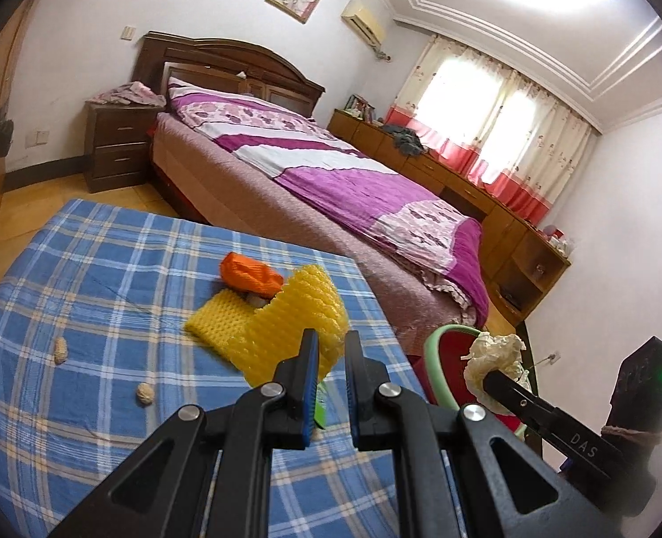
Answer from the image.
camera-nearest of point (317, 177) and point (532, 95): point (317, 177)
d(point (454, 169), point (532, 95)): 1548 mm
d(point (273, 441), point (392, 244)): 838 mm
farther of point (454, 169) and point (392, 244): point (454, 169)
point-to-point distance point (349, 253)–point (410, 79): 3261 mm
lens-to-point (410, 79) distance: 2823 mm
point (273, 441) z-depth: 63 mm
